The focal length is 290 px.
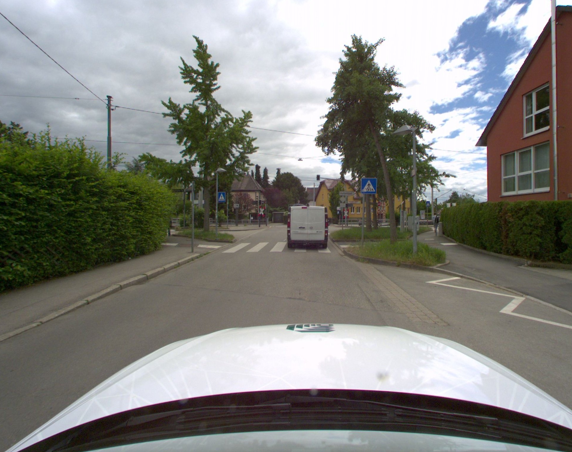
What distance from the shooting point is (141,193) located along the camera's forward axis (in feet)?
33.7

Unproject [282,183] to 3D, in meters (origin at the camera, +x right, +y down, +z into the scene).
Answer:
(-0.78, -11.22, 75.82)

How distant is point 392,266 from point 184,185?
49.4ft

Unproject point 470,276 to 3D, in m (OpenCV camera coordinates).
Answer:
(4.51, 1.20, 6.72)

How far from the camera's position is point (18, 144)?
6.65m

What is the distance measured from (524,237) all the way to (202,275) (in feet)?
30.4

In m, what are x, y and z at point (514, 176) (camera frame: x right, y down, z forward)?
(12.10, -2.57, 14.25)

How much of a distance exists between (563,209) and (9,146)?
13.8m

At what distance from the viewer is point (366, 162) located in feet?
59.9

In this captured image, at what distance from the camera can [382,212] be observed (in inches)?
2702

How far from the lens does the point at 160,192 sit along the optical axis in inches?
470

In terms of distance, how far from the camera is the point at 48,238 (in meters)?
6.77

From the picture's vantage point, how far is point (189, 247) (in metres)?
13.2

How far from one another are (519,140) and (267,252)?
44.5 feet

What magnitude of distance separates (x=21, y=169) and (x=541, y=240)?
13.1 metres

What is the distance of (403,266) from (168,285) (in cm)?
623

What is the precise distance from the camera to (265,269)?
8026 millimetres

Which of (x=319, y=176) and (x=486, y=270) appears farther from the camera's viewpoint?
(x=319, y=176)

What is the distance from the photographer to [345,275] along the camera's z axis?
23.5 feet

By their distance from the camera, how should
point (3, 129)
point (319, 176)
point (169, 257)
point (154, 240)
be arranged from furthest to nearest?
point (319, 176) → point (154, 240) → point (169, 257) → point (3, 129)

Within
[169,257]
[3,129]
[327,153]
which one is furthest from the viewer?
[327,153]

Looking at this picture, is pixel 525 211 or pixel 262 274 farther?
pixel 525 211
